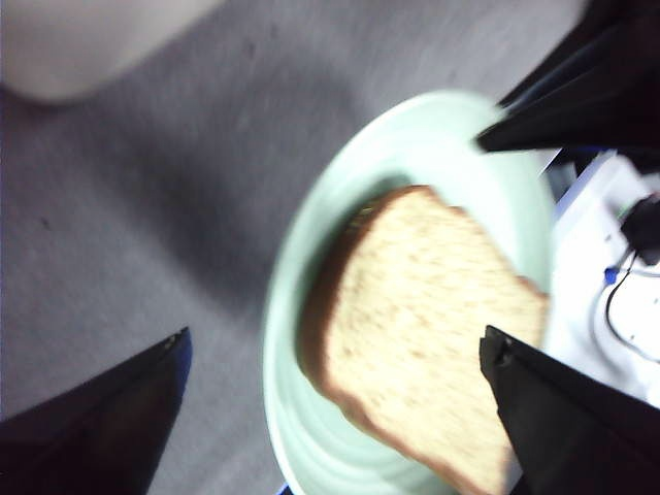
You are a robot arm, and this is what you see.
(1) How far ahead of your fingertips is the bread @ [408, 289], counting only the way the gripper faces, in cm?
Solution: 8.4 cm
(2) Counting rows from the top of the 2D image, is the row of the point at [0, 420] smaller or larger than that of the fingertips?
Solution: larger
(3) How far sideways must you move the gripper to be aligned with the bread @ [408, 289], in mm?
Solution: right by 34 mm
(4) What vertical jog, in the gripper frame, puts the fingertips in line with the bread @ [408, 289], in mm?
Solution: down by 23 mm
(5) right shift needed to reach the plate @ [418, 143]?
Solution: yes
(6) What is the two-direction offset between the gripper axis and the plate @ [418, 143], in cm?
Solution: right by 3.8 cm; up by 4.0 cm
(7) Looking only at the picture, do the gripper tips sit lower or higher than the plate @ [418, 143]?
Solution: lower
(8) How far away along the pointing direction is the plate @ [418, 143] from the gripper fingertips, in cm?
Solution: 11.1 cm
